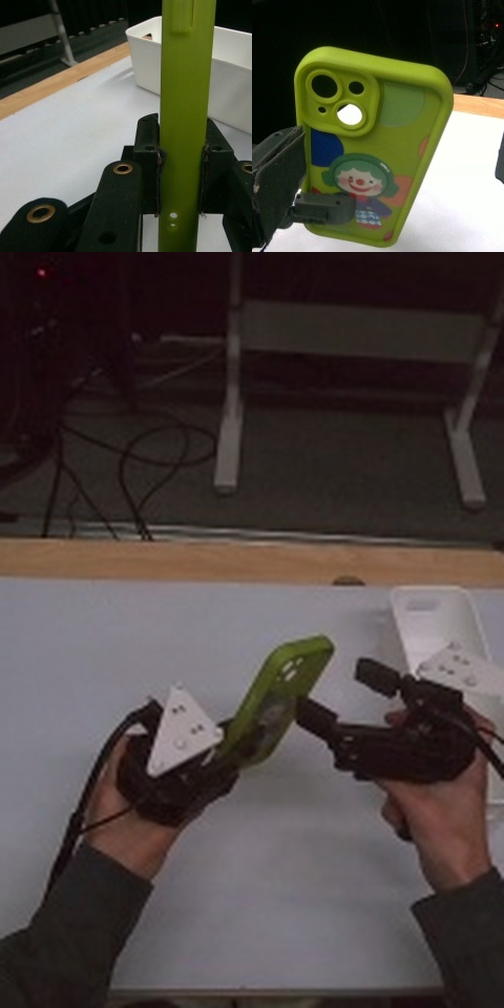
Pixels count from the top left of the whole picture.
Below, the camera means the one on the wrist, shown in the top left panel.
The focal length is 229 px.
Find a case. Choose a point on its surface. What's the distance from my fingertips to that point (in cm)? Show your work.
Where the fingertips would meet: pixel (171, 141), depth ≈ 11.4 cm
Case: pixel (187, 94), depth ≈ 7.5 cm
Ahead = object depth − fingertip depth = 7.5 − 11.4 = -3.9 cm
Right of the fingertips ≈ 0.2 cm
Down from the fingertips ≈ -1.8 cm
Straight-line distance = √(ahead² + right² + down²) = √((-3.9)² + 0.2² + (-1.8)²) = 4.3 cm
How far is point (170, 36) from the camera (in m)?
0.071
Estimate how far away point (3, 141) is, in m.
0.318
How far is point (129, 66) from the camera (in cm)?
45.7
